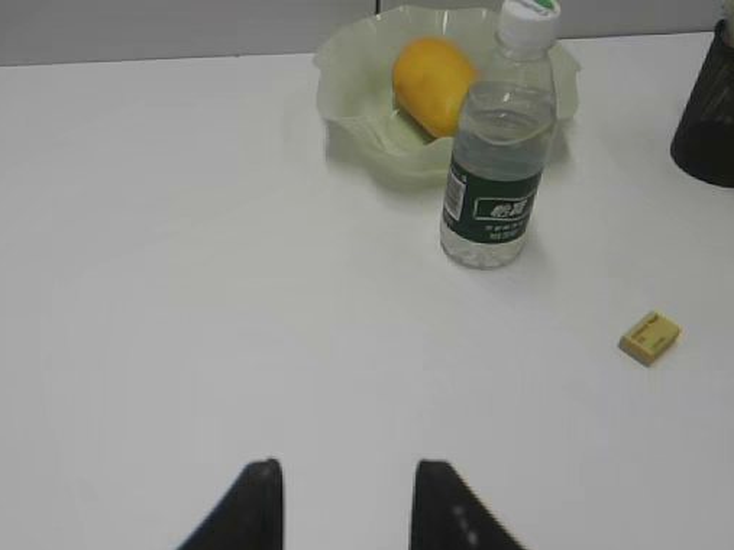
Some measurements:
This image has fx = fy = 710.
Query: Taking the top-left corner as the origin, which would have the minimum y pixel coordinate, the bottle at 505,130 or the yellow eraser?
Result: the bottle
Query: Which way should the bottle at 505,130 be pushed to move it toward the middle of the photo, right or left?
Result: left
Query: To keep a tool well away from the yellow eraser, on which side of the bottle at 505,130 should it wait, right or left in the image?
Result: left
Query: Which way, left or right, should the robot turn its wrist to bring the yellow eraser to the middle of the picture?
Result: right
